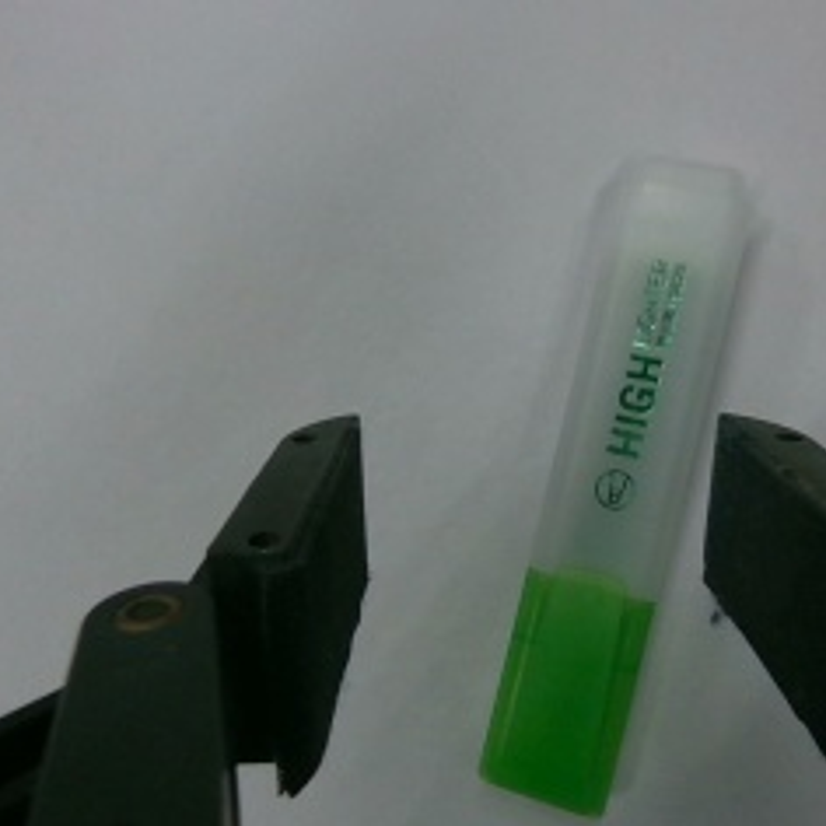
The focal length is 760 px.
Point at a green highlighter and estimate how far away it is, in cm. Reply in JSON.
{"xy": [663, 250], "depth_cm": 14.8}
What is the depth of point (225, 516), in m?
0.168
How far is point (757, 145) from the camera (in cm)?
15.4
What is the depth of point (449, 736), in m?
0.153
